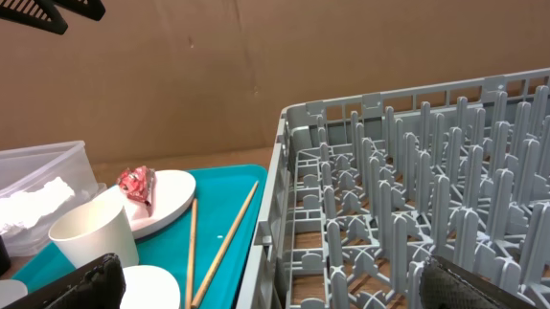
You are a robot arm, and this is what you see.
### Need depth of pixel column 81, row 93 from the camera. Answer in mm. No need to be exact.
The camera is 663 millimeters from pixel column 81, row 93.

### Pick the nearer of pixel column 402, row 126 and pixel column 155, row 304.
pixel column 155, row 304

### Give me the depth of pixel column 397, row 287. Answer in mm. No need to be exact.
273 millimeters or so.

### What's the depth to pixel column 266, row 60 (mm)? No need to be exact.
571 millimeters from the camera.

